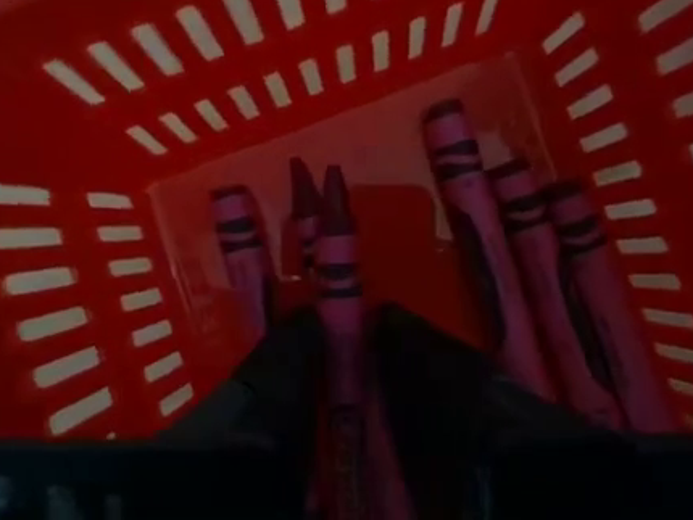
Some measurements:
1. How far off is the maroon-purple wax crayon at pixel (342,269) from the hand's fingertips? Round it.
Approximately 0.02 m
